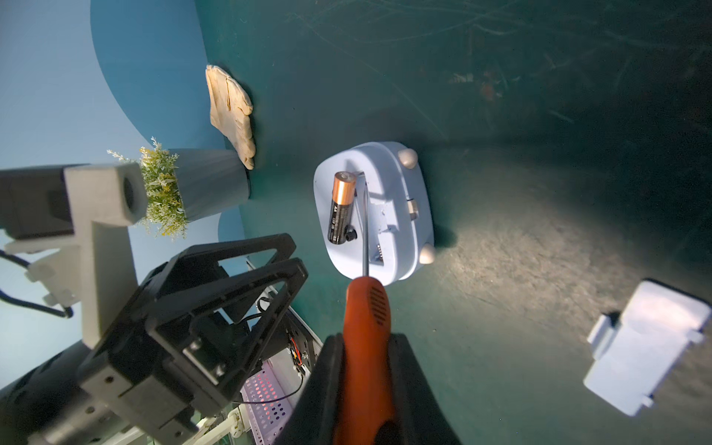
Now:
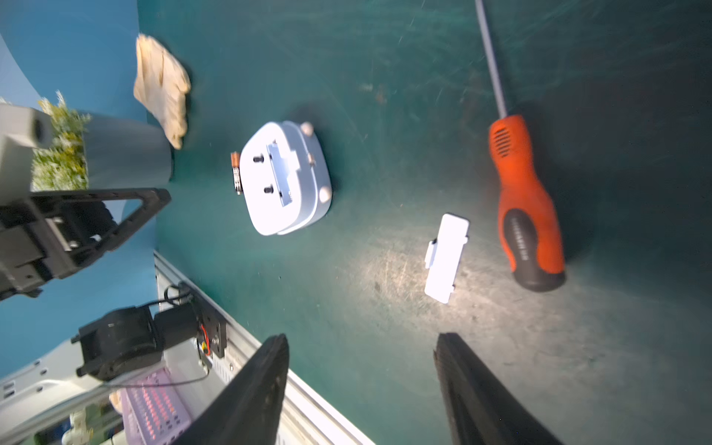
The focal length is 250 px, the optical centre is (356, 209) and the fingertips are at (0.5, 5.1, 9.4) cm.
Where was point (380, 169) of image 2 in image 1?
[493, 197]
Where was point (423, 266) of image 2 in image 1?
[587, 351]
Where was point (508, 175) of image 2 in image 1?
out of view
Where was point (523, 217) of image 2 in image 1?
out of view
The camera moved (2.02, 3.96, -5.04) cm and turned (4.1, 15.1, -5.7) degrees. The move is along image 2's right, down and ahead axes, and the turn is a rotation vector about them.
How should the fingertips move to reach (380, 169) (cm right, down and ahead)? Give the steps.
Match in image 1: (493, 197)
Lens distortion: small
With the camera's turn undone = (493, 197) rotated by (-4.1, -15.1, 5.7) degrees = (416, 225)
Parallax in y = 225 − 169 = 56 px
Pixels from centre = 225 − 209 = 16 px
Depth = (focal length × move down − pixels from centre × move ahead) ÷ parallax = (250 × 3.96 − 16 × (-5.04)) ÷ 56 = (990 − (-80.64)) ÷ 56 = 1070.64 ÷ 56 = 19.1 cm
Right of the camera ≈ 1.8 cm
Down from the camera ≈ -2.8 cm
Offset = (right, down, depth) − fingertips = (1.8, -2.8, 19.1) − (0.5, 5.1, 9.4) = (1.3, -7.9, 9.7) cm
Between the fingers? no
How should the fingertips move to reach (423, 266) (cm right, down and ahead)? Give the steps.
Match in image 1: (587, 351)
Lens distortion: small
With the camera's turn undone = (587, 351) rotated by (-4.1, -15.1, 5.7) degrees = (480, 365)
Parallax in y = 365 − 266 = 99 px
Pixels from centre = 365 − 209 = 156 px
Depth = (focal length × move down − pixels from centre × move ahead) ÷ parallax = (250 × 3.96 − 156 × (-5.04)) ÷ 99 = (990 − (-786.24)) ÷ 99 = 1776.24 ÷ 99 = 17.9 cm
Right of the camera ≈ 4.9 cm
Down from the camera ≈ 3.8 cm
Offset = (right, down, depth) − fingertips = (4.9, 3.8, 17.9) − (0.5, 5.1, 9.4) = (4.4, -1.3, 8.5) cm
Between the fingers? no
